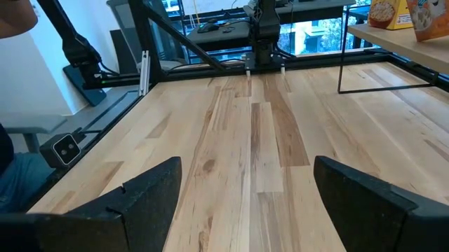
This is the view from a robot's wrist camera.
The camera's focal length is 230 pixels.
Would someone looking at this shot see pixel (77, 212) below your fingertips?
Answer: Yep.
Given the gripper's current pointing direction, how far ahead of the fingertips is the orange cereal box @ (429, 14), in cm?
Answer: 19.7 centimeters or so.
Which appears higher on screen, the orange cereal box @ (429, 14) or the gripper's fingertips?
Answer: The orange cereal box @ (429, 14) is higher in the picture.
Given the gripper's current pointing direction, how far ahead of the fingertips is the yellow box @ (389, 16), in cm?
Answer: 31.5 centimeters or so.
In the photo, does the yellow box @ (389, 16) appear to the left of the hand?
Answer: nope
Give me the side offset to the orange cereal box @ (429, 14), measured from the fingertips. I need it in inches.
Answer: For the orange cereal box @ (429, 14): 8.8 inches to the right.
